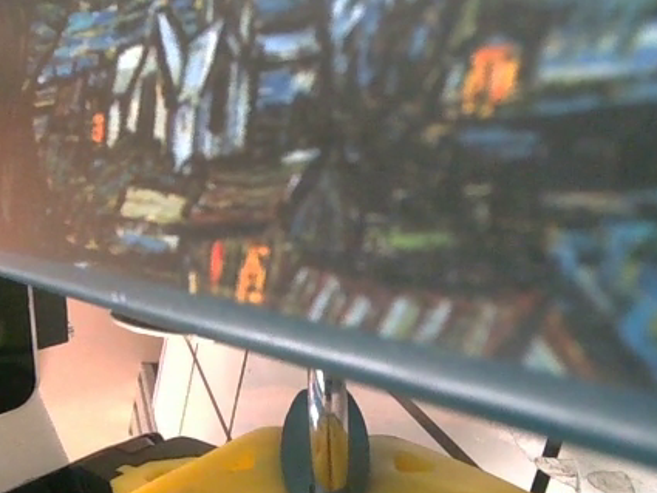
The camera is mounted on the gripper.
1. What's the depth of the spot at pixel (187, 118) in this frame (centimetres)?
6.4 centimetres or so.
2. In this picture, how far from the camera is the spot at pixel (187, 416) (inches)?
16.6 inches or so.
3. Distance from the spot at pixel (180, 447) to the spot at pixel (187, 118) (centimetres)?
Roughly 11.9 centimetres.
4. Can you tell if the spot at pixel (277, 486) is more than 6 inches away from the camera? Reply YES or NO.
NO.
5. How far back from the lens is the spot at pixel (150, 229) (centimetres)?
Its depth is about 6.5 centimetres.
